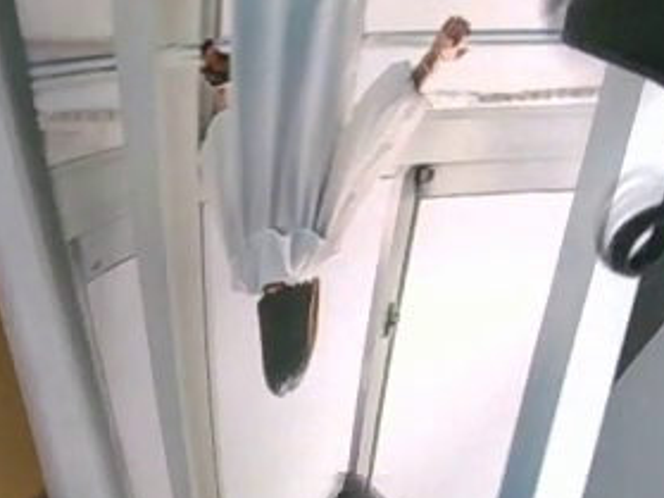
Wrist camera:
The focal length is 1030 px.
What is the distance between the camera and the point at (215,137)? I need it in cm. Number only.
21.7
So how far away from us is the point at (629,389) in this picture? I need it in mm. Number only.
434
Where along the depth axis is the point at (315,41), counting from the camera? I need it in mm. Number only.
228
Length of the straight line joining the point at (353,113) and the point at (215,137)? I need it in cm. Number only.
4.2
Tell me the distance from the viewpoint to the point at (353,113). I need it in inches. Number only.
9.6
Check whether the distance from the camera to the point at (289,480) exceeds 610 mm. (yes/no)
No.
